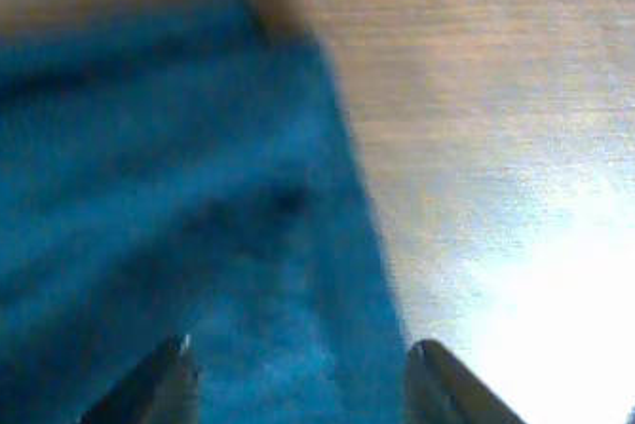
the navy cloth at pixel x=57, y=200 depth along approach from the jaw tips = 76 mm
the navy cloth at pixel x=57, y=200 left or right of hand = left
